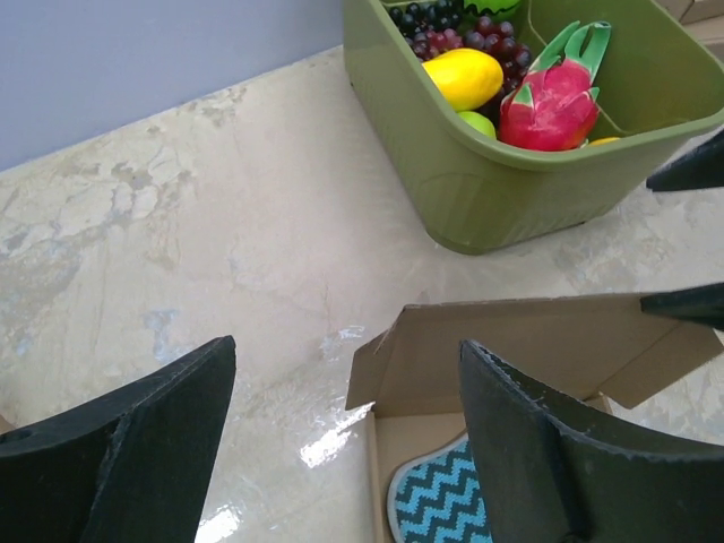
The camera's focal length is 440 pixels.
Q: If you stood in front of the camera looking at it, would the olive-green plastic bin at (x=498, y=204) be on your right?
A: no
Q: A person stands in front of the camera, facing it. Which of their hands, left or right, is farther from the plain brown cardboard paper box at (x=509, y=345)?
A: right
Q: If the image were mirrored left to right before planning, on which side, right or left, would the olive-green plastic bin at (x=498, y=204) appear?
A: left
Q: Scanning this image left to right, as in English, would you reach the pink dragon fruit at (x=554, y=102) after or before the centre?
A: after
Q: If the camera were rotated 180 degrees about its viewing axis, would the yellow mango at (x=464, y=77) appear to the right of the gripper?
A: no
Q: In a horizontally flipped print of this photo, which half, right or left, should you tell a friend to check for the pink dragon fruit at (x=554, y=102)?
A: left
